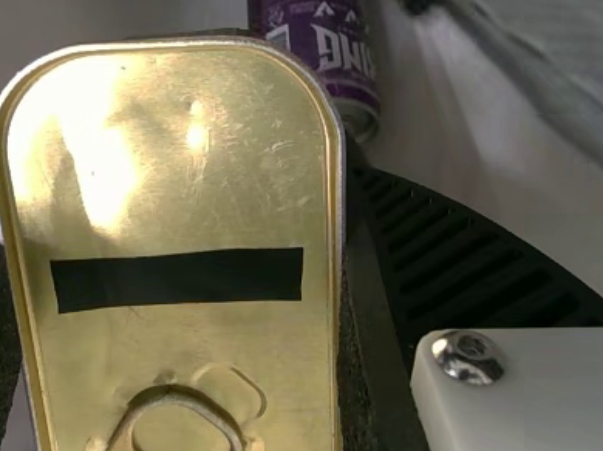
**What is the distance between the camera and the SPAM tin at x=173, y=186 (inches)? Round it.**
4 inches

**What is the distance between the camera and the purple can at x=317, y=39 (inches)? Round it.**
10 inches

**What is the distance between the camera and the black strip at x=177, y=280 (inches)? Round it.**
4 inches

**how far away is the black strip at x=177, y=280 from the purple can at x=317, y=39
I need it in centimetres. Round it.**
17 centimetres

